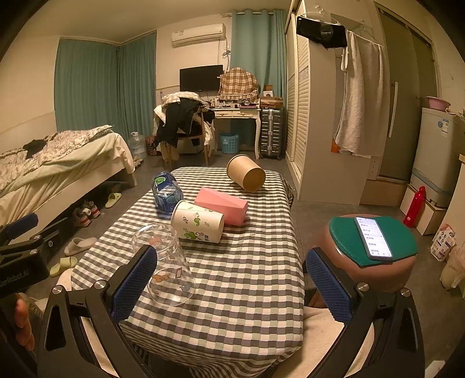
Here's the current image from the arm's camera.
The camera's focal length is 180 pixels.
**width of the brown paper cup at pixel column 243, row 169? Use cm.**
7 cm

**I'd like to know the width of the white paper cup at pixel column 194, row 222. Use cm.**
6 cm

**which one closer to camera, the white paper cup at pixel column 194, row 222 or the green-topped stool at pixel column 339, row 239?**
the white paper cup

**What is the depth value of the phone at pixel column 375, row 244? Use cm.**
32 cm

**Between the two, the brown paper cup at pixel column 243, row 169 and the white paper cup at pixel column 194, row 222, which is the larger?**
the brown paper cup

